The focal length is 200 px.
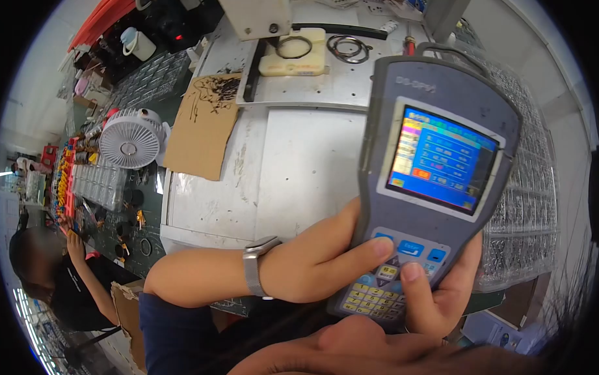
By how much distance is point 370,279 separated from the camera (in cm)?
14.3

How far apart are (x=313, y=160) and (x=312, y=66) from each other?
113 millimetres

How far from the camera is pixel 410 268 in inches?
4.71

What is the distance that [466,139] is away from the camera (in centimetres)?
8.4

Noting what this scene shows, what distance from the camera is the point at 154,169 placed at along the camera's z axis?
0.41 meters

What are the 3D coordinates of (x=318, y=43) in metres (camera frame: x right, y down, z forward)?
(0.025, -0.186, 0.208)

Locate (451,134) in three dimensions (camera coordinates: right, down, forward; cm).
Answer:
(8.7, -3.2, 8.8)

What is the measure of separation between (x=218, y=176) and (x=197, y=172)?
0.119ft

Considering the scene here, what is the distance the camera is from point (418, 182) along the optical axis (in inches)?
4.20

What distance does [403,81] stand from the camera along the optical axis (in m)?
0.09

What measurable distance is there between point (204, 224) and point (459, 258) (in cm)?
28.1

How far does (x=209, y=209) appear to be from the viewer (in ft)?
0.80

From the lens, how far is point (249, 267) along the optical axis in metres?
0.15

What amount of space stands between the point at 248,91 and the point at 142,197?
0.45 m

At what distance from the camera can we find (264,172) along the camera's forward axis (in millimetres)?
221

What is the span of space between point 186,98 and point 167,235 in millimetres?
221

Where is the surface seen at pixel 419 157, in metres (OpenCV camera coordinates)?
(0.070, -0.019, 0.102)
